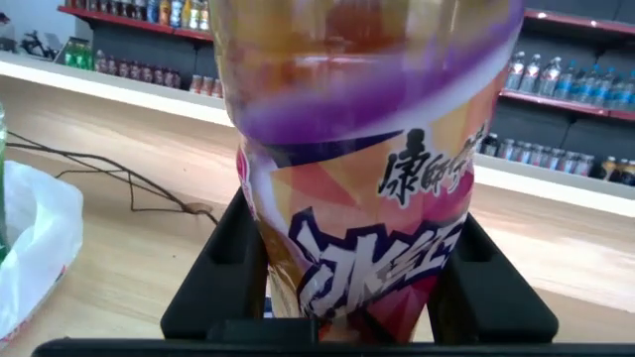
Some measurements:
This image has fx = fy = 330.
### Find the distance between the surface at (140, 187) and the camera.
521 mm

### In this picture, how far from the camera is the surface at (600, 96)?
1521 mm

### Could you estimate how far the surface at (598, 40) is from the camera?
1501 mm

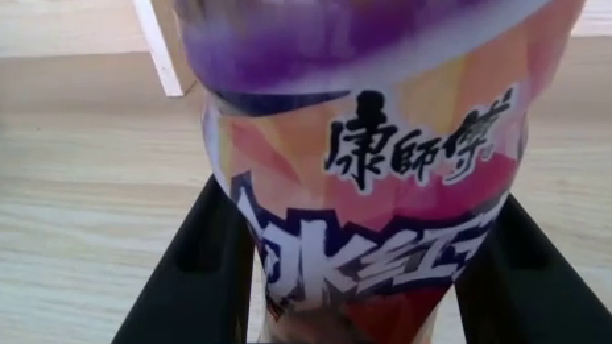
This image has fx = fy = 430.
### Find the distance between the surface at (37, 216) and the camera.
281 mm

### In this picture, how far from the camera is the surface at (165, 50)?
369 mm

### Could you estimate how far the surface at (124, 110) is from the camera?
375 mm

